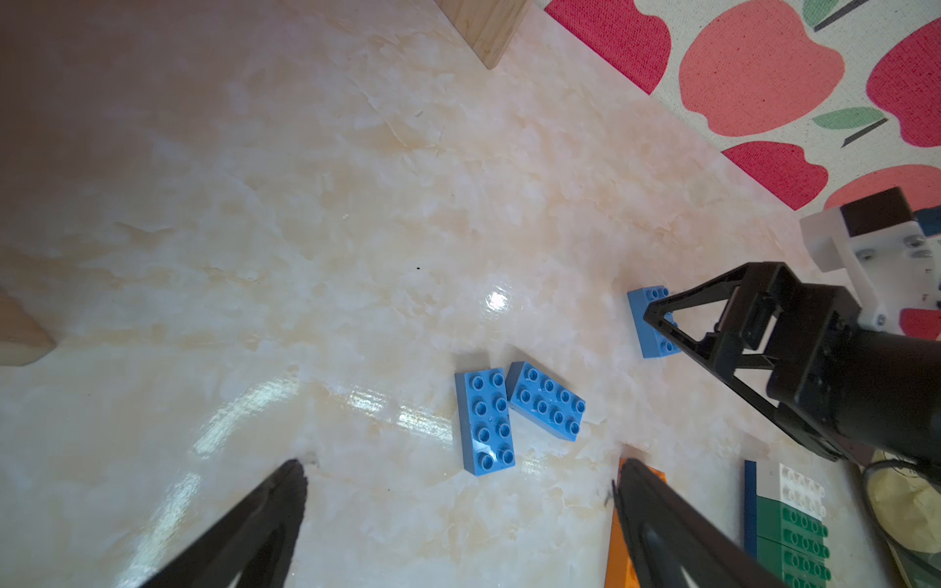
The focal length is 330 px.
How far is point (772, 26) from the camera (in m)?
0.38
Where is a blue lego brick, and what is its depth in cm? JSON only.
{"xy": [540, 399], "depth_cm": 25.0}
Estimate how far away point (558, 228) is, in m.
0.32
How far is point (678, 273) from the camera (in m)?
0.38
